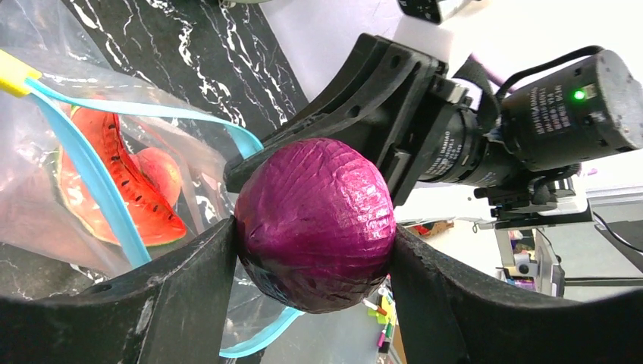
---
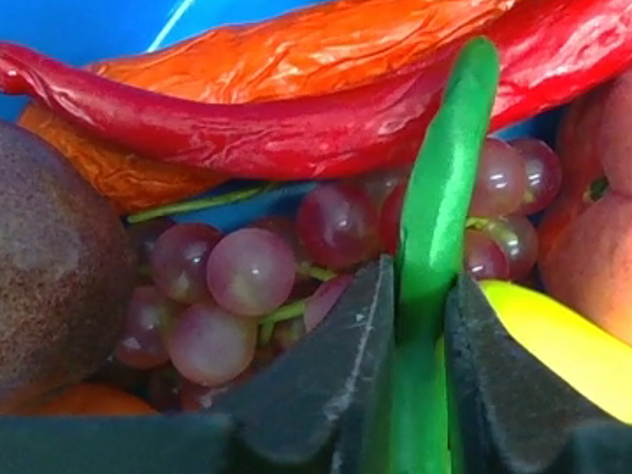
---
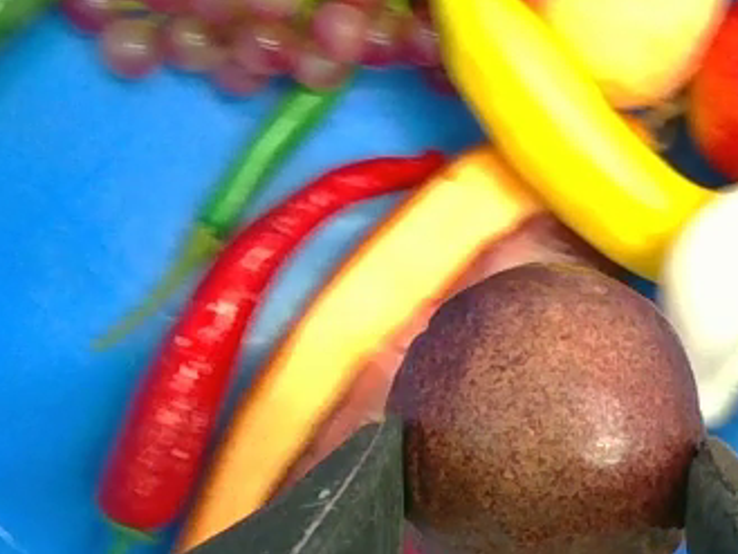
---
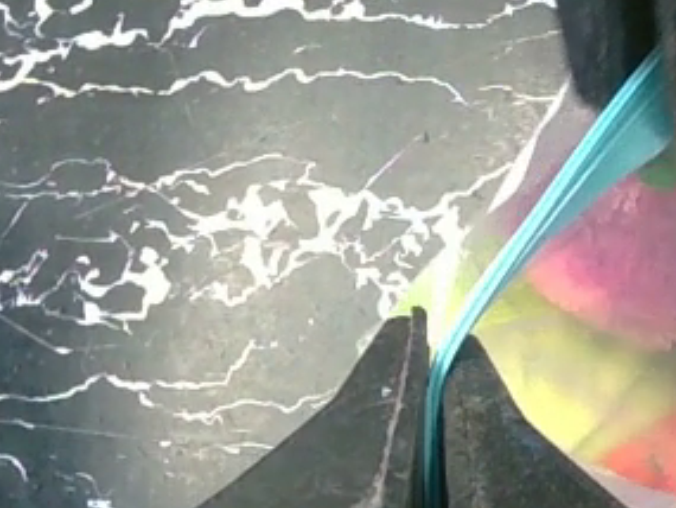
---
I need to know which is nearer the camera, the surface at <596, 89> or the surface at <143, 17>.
surface at <596, 89>
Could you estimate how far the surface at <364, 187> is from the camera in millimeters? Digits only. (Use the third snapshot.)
336
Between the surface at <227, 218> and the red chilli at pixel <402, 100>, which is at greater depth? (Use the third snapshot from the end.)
surface at <227, 218>
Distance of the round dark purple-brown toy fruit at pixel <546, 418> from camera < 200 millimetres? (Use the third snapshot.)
Yes.
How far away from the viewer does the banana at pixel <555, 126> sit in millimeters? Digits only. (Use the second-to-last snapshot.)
303
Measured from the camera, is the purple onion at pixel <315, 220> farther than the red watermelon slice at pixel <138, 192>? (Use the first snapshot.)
No.
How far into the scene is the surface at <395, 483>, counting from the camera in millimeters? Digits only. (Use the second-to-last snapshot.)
133
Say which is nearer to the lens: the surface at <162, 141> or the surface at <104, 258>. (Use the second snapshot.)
surface at <104, 258>
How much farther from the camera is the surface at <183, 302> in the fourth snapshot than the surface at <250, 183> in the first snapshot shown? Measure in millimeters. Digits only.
301
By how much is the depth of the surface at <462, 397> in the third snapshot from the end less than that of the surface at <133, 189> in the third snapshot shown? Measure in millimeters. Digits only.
247
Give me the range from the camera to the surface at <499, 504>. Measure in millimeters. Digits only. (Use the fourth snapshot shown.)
84
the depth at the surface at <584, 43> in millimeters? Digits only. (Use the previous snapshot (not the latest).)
305
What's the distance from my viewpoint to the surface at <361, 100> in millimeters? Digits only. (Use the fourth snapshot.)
434
